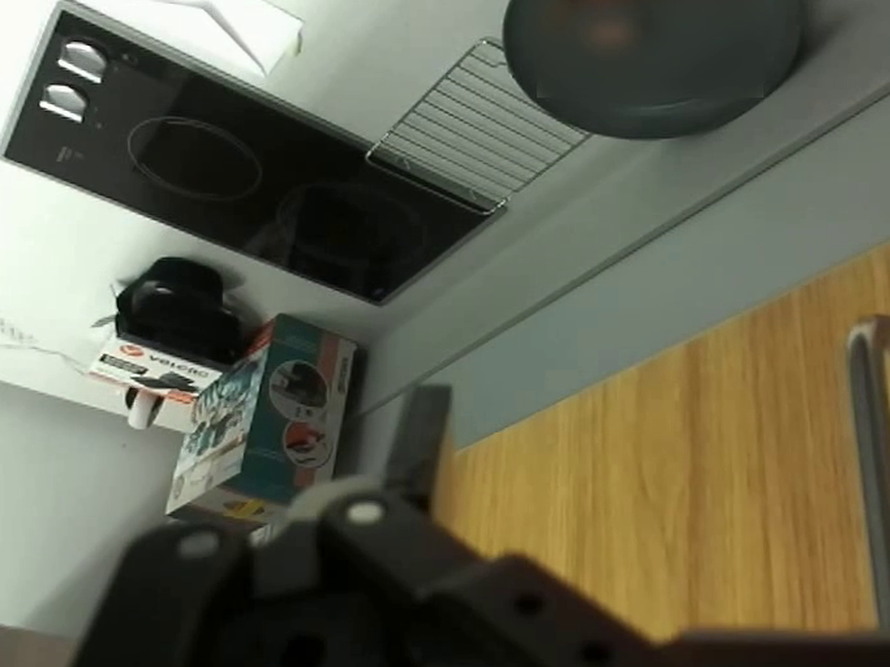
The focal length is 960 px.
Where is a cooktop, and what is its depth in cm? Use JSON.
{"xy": [146, 129], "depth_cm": 104.4}
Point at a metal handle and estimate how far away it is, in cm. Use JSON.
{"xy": [882, 334], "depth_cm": 20.4}
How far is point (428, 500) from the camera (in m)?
0.128
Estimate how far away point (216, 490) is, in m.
1.287
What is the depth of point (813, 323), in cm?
25.6
